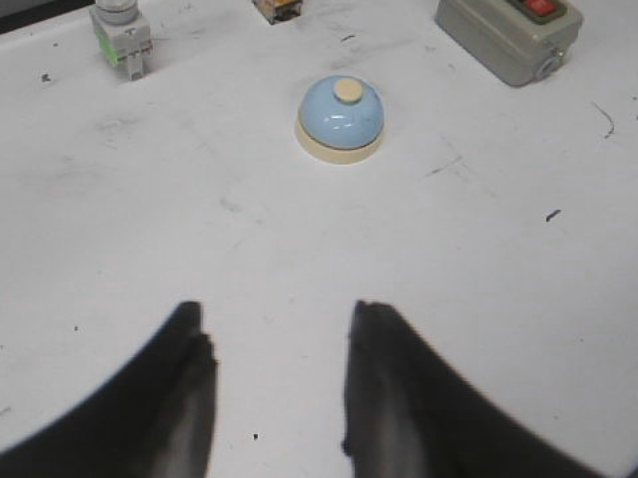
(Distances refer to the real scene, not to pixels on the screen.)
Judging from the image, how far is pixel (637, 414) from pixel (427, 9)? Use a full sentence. distance from pixel (637, 414) to pixel (427, 9) is roughly 0.348 m
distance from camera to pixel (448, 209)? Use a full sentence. The estimated depth of pixel (448, 209) from the camera is 0.443 m.
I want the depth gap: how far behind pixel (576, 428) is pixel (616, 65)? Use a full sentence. Relative to the camera, pixel (616, 65) is deeper than pixel (576, 428) by 0.165 m.
